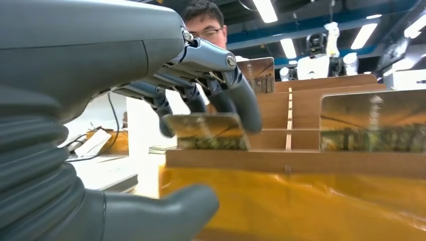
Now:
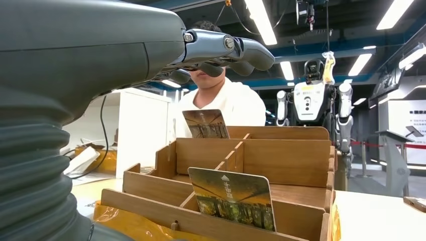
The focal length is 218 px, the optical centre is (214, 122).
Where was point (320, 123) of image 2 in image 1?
hidden
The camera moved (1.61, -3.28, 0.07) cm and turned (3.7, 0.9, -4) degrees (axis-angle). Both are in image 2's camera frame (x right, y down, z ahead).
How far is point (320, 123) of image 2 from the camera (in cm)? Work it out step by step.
Match in image 1: hidden, so can't triangulate
Depth ≈ 180.7 cm
